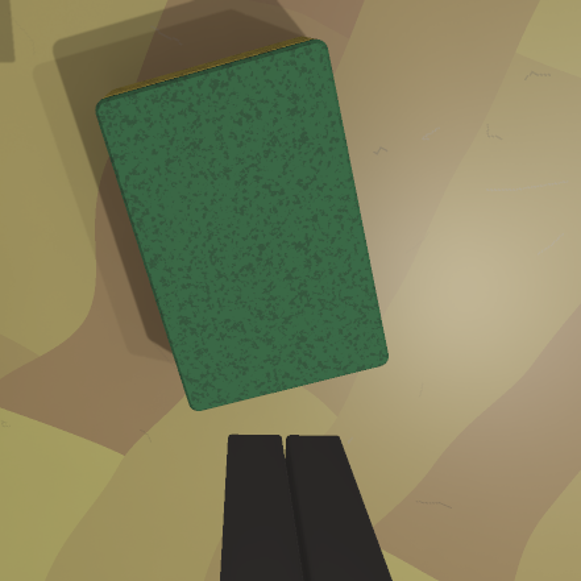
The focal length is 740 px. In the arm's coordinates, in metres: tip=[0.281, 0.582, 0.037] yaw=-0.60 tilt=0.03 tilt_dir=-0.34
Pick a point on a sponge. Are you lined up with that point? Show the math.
Sponge: pixel (248, 221)
Going straight down, the gripper lands at: (240, 265)
Offset right in the image: about 0.002 m
Offset up in the image: about 0.013 m
Image right, in the arm's axes = (cos(yaw), sin(yaw)) = (cos(-0.60), sin(-0.60)) = (0.825, -0.565)
Image up, in the arm's axes = (-sin(yaw), cos(yaw)) = (0.565, 0.825)
Move = offset right * image right + offset up * image up = 0.002 * (0.825, -0.565) + 0.013 * (0.565, 0.825) = (0.009, 0.010) m
New position = tip + move = (0.281, 0.582) + (0.009, 0.010) = (0.290, 0.592) m
Distance to move = sqrt(0.009^2 + 0.010^2) = 0.013 m
Lined up (within 0.02 m)? 0.013 < 0.02, so yes
